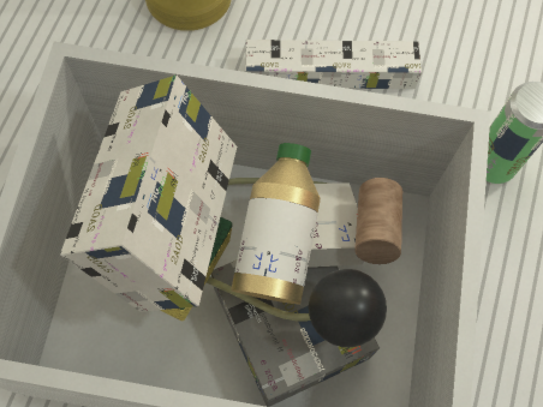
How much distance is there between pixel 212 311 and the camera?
0.695 m

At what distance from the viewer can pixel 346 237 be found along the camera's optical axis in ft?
2.048

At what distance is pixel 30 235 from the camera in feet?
1.971

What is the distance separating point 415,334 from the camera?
2.262 feet

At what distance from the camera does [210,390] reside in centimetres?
66.4

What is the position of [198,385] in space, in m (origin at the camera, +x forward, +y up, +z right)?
(0.666, -0.183, -0.073)

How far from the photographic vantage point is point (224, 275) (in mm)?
645

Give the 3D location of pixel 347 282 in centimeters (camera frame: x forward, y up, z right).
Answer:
(54.8, -6.5, 6.3)

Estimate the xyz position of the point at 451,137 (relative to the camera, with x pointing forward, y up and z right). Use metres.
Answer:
(0.627, 0.061, 0.167)

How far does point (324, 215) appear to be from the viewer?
636mm

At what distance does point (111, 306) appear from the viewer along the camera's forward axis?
2.281 feet

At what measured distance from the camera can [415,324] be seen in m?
0.694

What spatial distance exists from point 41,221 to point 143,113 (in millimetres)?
155
